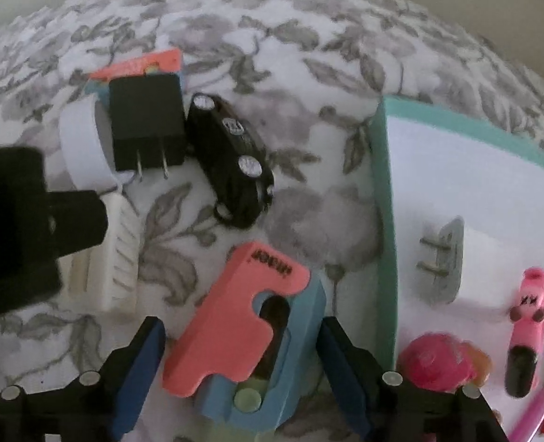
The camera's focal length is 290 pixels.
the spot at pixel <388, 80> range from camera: 7.2 inches
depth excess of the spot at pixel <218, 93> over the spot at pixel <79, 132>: 2.6 inches
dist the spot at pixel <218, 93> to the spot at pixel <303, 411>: 7.3 inches
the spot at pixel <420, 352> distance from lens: 3.5 inches
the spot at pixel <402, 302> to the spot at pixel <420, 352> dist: 1.4 inches
